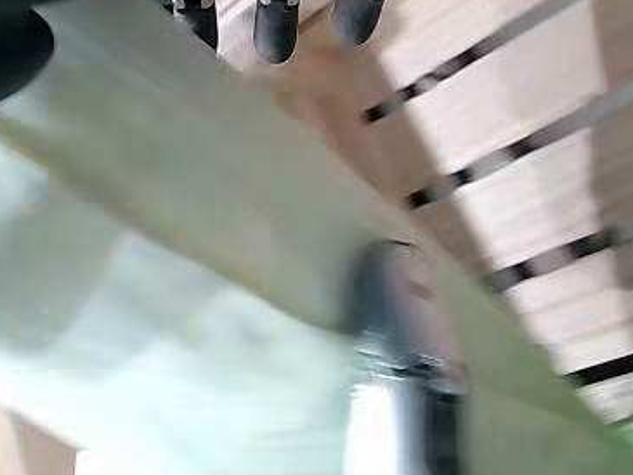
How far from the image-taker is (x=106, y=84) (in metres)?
0.087

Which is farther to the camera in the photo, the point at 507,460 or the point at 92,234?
the point at 507,460

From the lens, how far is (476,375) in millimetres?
138

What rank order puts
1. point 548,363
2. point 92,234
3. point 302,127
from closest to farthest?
point 92,234, point 302,127, point 548,363

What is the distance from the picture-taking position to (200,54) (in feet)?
0.336

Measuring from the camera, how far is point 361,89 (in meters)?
0.441

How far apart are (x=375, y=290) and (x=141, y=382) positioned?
0.157 feet

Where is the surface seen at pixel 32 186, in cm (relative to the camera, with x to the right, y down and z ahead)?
(-4.5, -0.8, 8.3)

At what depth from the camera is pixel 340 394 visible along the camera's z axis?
10.8 cm

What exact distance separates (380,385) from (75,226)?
6.0cm

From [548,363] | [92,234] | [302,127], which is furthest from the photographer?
[548,363]

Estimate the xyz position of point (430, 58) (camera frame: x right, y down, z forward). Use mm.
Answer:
(84, -136, 425)

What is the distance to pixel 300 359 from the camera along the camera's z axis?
0.345 feet

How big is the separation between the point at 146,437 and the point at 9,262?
43 millimetres

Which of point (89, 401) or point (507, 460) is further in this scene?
point (507, 460)

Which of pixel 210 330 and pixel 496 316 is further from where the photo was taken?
pixel 496 316

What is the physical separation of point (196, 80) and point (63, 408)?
0.218 ft

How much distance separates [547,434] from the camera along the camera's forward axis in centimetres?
14.2

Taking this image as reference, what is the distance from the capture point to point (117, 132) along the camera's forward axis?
0.088m

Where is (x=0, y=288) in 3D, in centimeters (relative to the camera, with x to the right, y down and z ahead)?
(-5.4, 0.9, 8.9)

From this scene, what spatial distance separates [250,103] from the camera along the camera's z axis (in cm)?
10.7

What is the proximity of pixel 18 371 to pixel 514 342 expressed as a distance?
108mm
